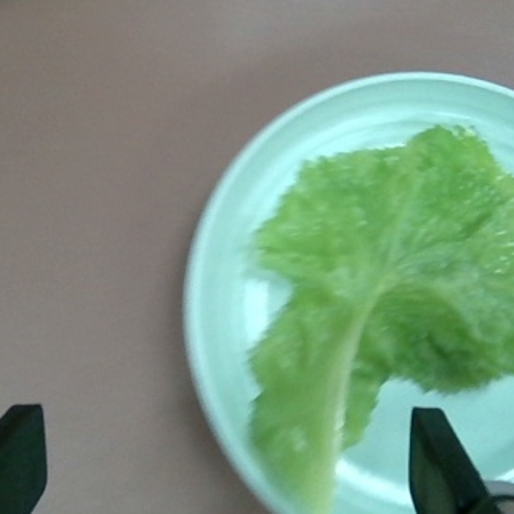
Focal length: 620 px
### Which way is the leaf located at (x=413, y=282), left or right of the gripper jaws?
right

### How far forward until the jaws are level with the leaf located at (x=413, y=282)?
approximately 0.084 meters

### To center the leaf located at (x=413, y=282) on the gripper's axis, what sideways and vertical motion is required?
right by 0.069 meters, then up by 0.026 meters

